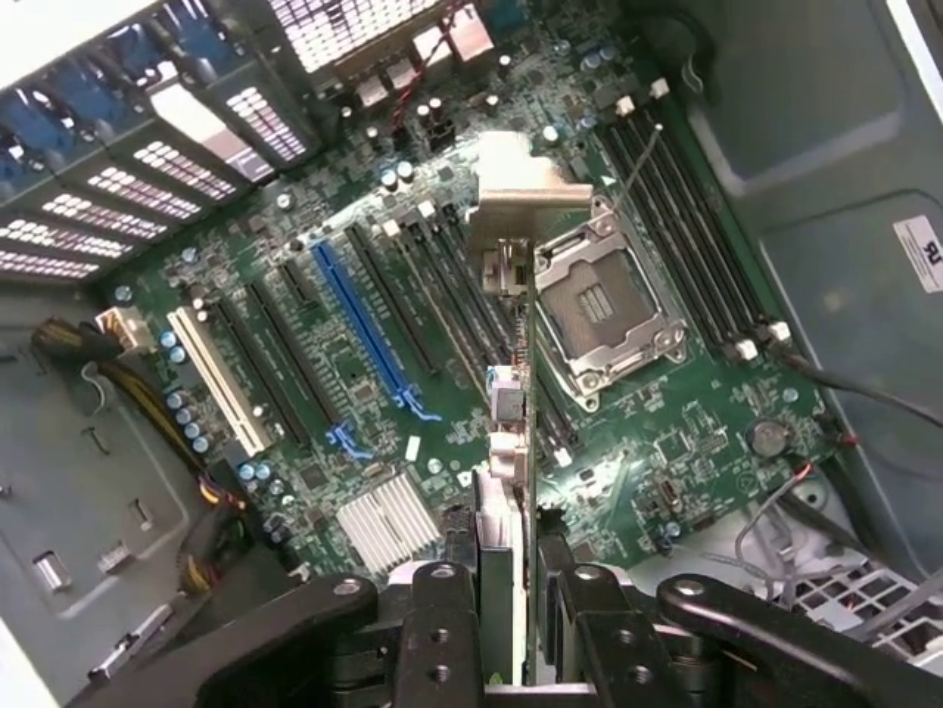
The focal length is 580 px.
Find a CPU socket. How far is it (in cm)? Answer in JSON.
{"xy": [610, 316], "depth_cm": 31.4}
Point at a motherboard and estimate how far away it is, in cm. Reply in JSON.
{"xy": [332, 338], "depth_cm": 31.3}
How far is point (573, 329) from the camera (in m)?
0.314
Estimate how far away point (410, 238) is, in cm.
30.0
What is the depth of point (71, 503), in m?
0.224
